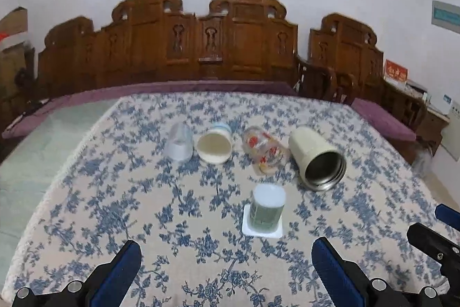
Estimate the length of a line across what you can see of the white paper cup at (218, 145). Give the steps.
Actual size ≈ 6.9 cm
Edges: (205, 132), (229, 157)
Apparent size = √((229 − 205)² + (157 − 132)²) = 35 px
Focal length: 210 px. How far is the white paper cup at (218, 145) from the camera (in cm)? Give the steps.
Depth = focal length × actual size ÷ apparent size = 210 × 6.9 ÷ 35 = 41.4 cm
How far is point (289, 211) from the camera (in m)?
0.348
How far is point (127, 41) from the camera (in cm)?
113.6
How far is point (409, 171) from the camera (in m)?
0.468
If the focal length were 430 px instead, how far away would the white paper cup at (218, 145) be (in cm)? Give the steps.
Depth = focal length × actual size ÷ apparent size = 430 × 6.9 ÷ 35 = 84.8 cm
